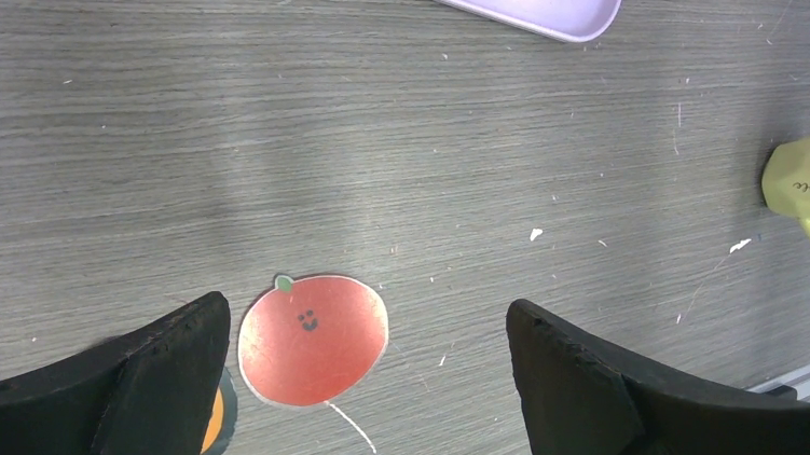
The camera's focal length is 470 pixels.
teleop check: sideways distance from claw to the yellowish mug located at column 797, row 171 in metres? right by 0.341
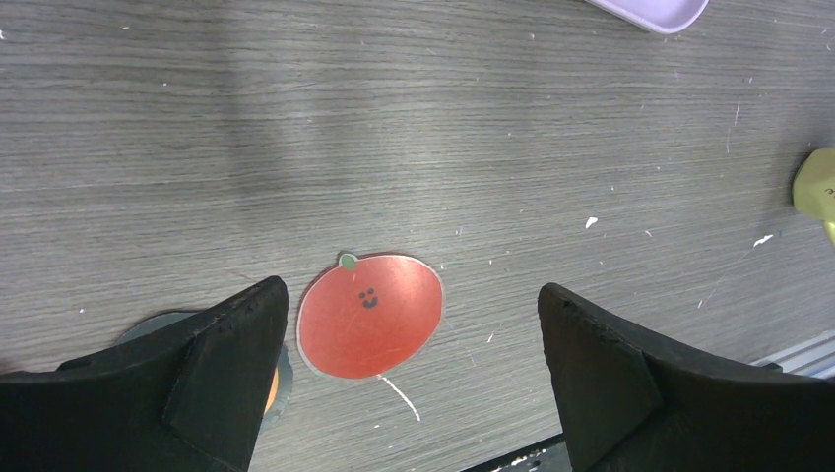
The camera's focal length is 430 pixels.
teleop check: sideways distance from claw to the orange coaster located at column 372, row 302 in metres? left by 0.023
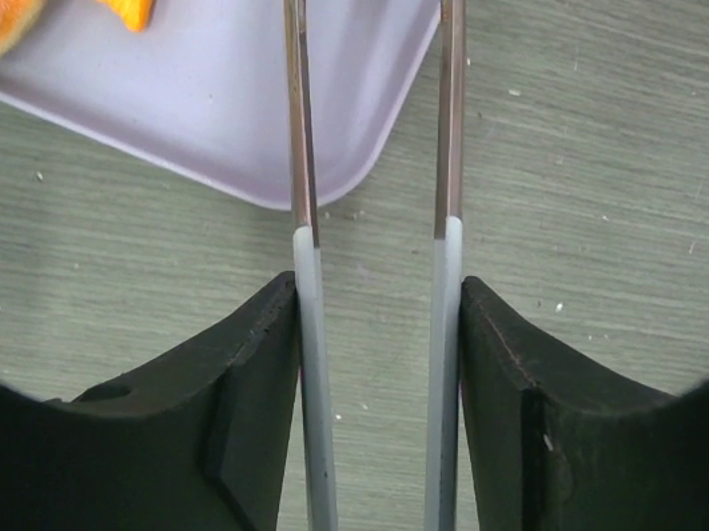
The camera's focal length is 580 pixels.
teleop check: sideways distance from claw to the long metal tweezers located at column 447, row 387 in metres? right by 0.017
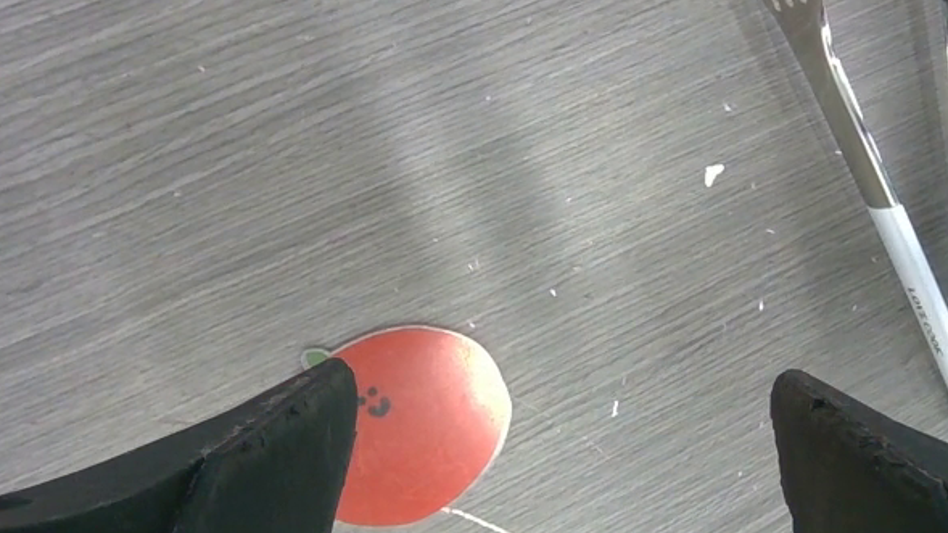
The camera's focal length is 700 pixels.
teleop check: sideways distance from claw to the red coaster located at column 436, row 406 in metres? left by 0.050
